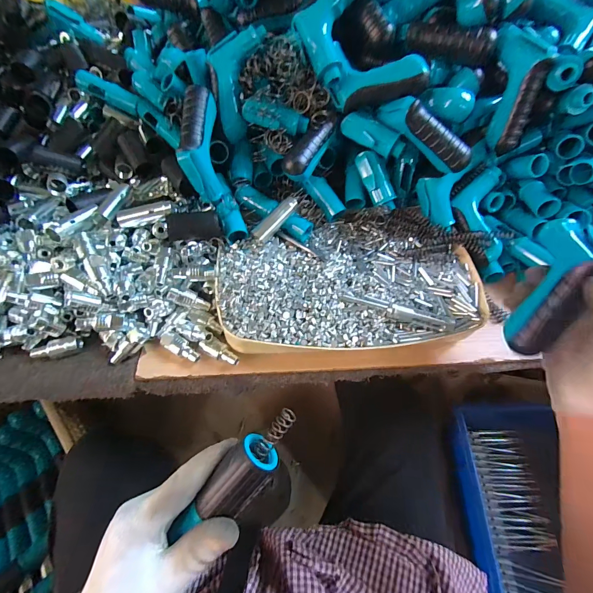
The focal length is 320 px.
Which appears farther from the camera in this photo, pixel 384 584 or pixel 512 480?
pixel 512 480

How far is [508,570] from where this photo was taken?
0.520 metres

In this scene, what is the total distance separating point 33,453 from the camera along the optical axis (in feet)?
2.180

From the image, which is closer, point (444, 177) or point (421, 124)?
point (421, 124)

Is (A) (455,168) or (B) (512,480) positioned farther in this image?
(B) (512,480)

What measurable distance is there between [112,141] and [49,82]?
7.42 inches

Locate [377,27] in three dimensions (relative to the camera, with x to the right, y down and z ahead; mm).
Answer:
(98, -329, 386)

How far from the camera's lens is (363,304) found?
0.377 metres

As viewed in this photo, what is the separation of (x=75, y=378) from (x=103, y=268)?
0.131m

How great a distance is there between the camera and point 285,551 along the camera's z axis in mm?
362

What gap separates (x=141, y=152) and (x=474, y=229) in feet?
1.699

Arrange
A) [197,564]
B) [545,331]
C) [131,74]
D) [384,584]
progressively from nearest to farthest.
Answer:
[197,564]
[545,331]
[384,584]
[131,74]

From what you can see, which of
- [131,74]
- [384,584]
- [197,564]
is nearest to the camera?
[197,564]

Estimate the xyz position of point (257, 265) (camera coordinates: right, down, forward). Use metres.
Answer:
(-0.048, -0.038, 0.391)

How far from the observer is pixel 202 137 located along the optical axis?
0.394 m

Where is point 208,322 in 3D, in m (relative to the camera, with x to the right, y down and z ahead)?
(-0.110, 0.032, 0.395)

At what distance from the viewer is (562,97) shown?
0.416m

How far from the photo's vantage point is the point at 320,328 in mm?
356

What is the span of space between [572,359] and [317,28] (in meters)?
0.438

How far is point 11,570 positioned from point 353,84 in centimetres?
95.6

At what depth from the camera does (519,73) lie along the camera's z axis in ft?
1.256

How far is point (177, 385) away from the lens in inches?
14.97

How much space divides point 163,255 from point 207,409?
0.639m
